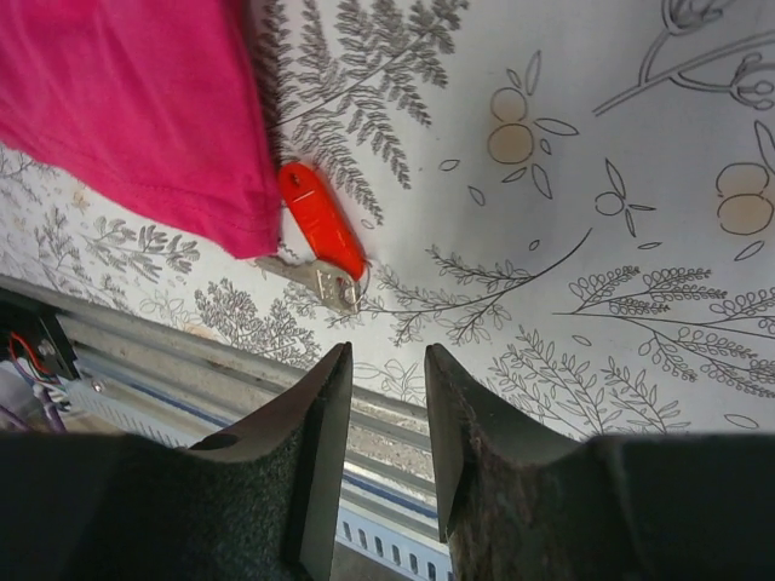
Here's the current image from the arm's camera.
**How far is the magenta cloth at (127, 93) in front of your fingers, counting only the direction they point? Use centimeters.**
7.3

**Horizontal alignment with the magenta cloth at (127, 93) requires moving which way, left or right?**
left

